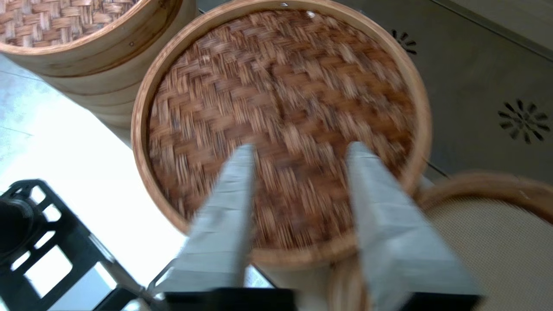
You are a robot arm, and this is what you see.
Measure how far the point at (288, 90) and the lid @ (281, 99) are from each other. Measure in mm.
12 mm.
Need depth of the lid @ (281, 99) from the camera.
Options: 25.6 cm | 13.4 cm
25.6 cm
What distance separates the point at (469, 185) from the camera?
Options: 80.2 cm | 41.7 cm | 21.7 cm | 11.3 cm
21.7 cm
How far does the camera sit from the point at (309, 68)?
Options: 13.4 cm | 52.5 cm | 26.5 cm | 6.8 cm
26.5 cm
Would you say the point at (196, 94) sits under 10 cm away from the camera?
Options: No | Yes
No
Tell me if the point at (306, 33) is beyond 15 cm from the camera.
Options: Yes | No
Yes
